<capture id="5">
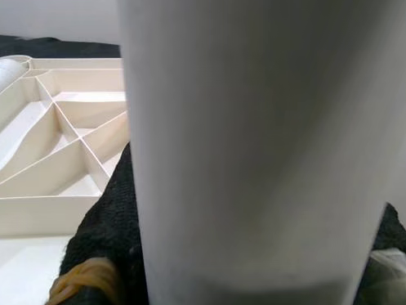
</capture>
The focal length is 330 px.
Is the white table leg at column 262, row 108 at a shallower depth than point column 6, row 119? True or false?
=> true
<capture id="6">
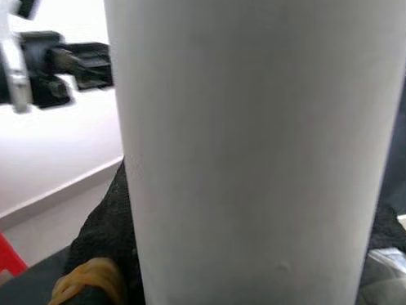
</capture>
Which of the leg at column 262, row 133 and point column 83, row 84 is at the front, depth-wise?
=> leg at column 262, row 133
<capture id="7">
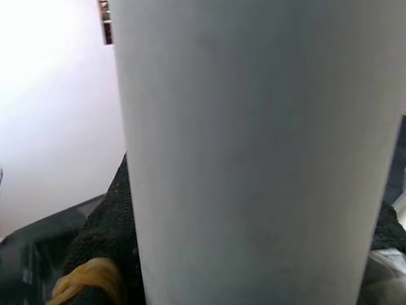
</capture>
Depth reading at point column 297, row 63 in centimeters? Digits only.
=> 4.1
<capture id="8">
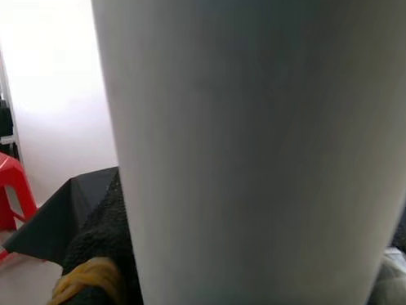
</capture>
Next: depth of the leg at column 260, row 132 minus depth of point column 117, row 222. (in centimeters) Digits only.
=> -2.2
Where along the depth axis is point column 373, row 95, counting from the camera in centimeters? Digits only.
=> 4.4
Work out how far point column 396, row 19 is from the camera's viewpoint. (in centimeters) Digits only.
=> 4.1
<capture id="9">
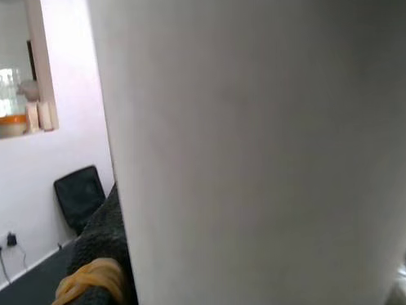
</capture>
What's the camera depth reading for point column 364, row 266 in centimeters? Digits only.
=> 6.2
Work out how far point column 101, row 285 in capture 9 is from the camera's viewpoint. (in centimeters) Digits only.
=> 6.4
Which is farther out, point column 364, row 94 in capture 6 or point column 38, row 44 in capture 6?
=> point column 38, row 44 in capture 6
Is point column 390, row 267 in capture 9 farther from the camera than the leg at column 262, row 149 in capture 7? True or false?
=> true
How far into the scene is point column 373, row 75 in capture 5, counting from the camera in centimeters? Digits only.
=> 4.8
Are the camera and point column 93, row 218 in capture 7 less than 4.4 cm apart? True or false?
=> false
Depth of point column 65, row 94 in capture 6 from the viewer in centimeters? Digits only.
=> 24.2
